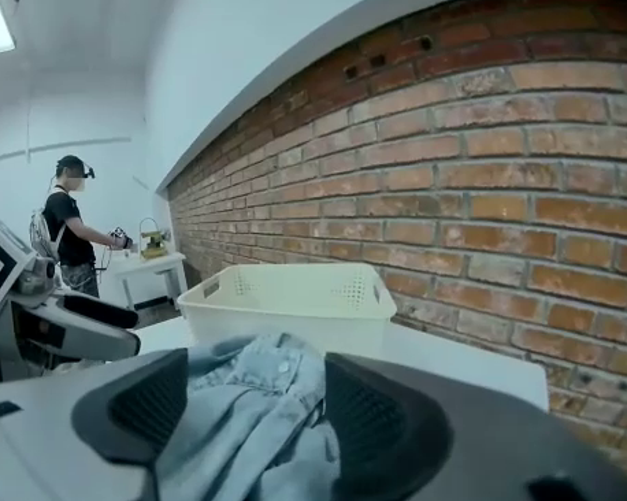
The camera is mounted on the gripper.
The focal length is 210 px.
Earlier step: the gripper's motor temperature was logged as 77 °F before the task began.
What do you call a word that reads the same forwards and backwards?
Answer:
A word that reads the same in both directions is called a palindrome.
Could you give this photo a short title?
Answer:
Robot gripper handling laundry
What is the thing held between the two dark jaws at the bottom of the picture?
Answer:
It's a light blue denim garment.
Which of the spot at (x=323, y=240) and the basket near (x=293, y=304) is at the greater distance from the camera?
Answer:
The spot at (x=323, y=240) is further.
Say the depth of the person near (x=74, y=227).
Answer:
About 70.9 cm.
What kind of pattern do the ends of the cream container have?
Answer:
They have a pattern of small round holes.
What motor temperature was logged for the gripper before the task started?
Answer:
The gripper's motor temperature was logged as 77 °F.
